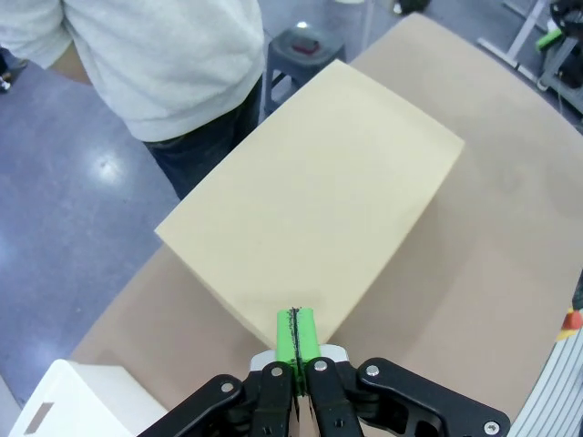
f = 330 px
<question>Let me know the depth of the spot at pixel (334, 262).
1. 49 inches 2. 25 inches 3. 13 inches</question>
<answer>3.</answer>
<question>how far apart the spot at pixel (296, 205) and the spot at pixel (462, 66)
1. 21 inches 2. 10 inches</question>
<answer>1.</answer>
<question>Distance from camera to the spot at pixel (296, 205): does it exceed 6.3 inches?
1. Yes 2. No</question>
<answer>1.</answer>
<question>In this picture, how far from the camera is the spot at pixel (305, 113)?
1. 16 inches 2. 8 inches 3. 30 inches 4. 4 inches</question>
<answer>1.</answer>
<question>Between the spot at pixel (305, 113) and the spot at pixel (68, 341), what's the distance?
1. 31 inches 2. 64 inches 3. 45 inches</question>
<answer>2.</answer>
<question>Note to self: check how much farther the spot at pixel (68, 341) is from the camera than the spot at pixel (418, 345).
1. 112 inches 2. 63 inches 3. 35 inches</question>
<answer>3.</answer>
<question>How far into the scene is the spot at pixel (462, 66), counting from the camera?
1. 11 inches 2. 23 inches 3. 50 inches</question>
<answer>2.</answer>
